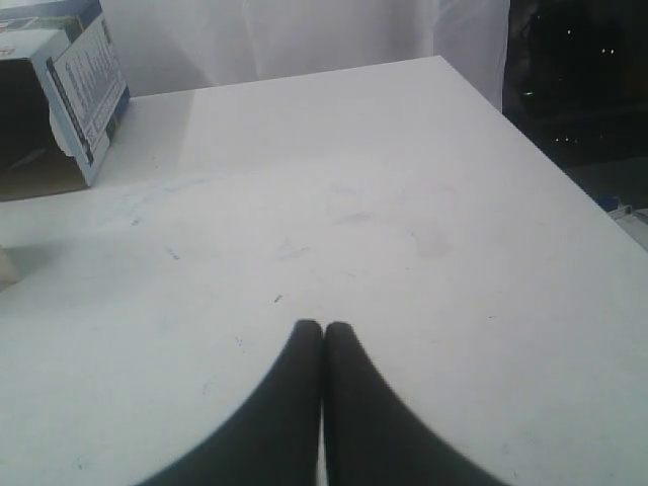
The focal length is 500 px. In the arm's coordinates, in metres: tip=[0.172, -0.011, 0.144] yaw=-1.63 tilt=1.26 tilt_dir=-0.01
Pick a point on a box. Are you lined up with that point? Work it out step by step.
Box: pixel (56, 96)
Where the gripper would land if lowered straight down: below the picture
Gap right in the picture ≈ -0.241 m
Gap up in the picture ≈ 0.344 m
Picture right, in the arm's axes = (cos(yaw), sin(yaw)) = (cos(-1.63), sin(-1.63)) = (-0.059, -0.998)
Picture up, in the arm's axes = (-sin(yaw), cos(yaw)) = (0.998, -0.059)
Move = gap right × picture right + gap up × picture up = -0.241 × (-0.059, -0.998) + 0.344 × (0.998, -0.059) = (0.358, 0.220) m
Goal = tip + move = (0.172, -0.011) + (0.358, 0.220) = (0.530, 0.209) m
Length of the move = √(0.358² + 0.220²) = 0.420 m
Lined up (within 0.02 m)? 0.420 ≥ 0.02, so no
